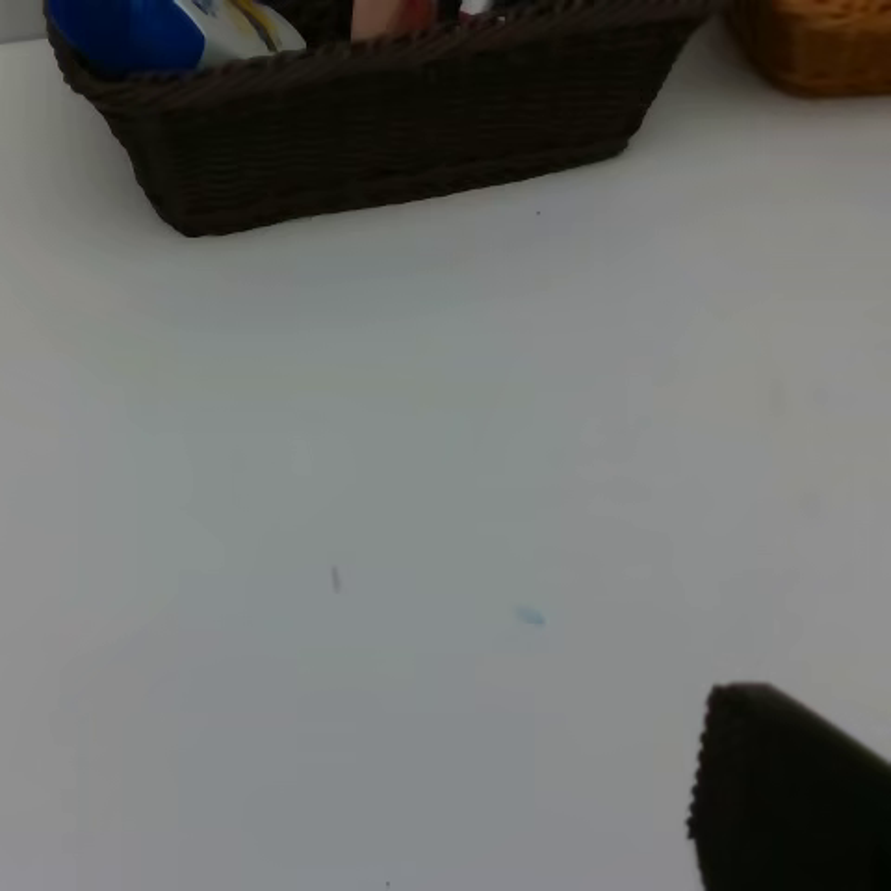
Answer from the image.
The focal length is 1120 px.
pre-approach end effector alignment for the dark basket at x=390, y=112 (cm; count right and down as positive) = 3.5, -2.0
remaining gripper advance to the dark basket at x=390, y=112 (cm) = 40.3
